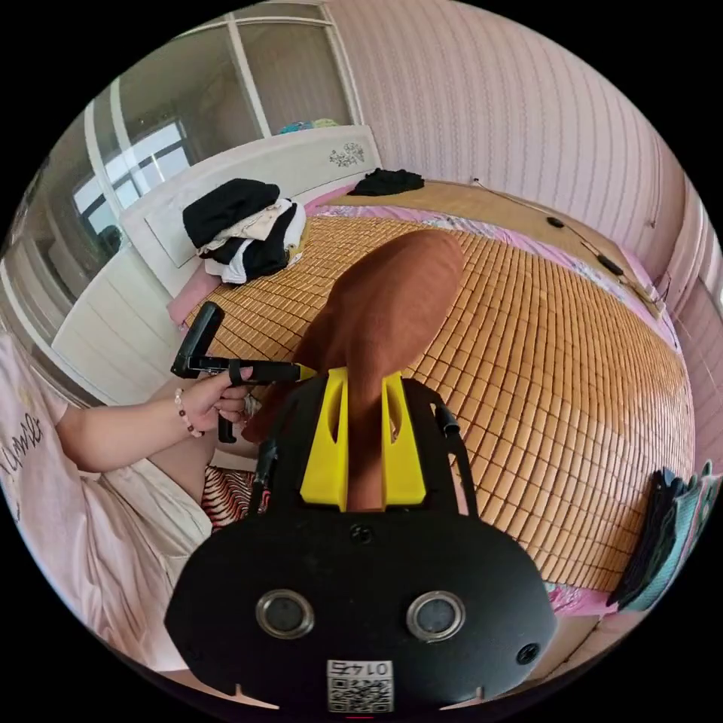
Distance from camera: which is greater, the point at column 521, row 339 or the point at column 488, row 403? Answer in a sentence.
I'd go with the point at column 521, row 339.
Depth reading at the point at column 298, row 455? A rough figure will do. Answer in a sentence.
That's 71 mm.
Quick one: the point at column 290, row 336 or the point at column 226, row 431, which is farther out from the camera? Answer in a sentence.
The point at column 290, row 336 is more distant.
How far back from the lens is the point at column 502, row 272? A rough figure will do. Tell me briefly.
Somewhere near 483 mm.
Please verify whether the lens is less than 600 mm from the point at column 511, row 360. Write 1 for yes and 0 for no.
1
